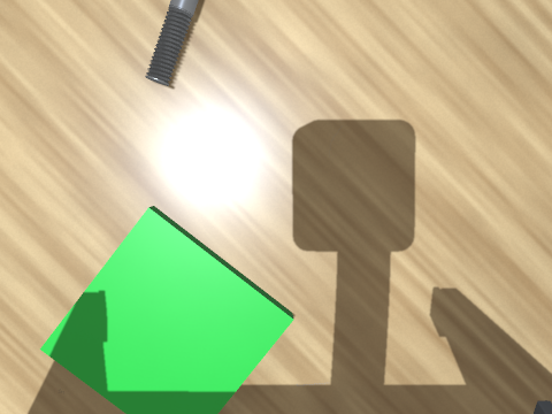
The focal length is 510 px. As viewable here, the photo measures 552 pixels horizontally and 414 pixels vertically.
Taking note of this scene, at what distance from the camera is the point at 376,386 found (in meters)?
0.217

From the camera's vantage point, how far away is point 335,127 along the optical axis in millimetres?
208

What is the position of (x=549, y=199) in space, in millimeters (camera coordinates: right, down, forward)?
(112, -3, 213)

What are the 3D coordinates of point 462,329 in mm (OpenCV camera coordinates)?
(78, 51, 216)

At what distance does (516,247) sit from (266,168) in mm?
109

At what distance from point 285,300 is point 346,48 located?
0.106 m

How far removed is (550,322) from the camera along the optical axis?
217 mm

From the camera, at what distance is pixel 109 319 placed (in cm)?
20.1

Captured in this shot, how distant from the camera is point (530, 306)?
21.6 centimetres

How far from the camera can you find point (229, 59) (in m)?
0.204

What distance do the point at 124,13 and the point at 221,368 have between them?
148 mm

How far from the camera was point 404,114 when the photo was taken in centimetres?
20.8

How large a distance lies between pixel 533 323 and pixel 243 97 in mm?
153

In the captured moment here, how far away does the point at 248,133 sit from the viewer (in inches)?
8.14
